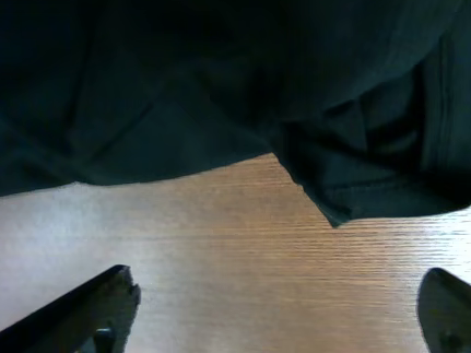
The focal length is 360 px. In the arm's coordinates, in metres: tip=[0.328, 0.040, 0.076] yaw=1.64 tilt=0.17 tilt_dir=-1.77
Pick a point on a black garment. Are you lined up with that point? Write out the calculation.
Black garment: pixel (132, 70)
Going straight down, the gripper lands at: (300, 186)
Gap right in the picture: about -0.077 m
Gap up in the picture: about 0.043 m
Picture right, in the arm's axes = (cos(yaw), sin(yaw)) = (cos(1.64), sin(1.64)) = (-0.069, 0.998)
Picture up, in the arm's axes = (-sin(yaw), cos(yaw)) = (-0.998, -0.069)
Move = gap right * picture right + gap up * picture up = -0.077 * (-0.069, 0.998) + 0.043 * (-0.998, -0.069) = (-0.038, -0.080) m
Target = tip + move = (0.328, 0.040) + (-0.038, -0.080) = (0.290, -0.040) m
Length of the move = sqrt((-0.038)^2 + (-0.080)^2) = 0.089 m
Lined up (within 0.02 m)? 0.089 >= 0.02, so no
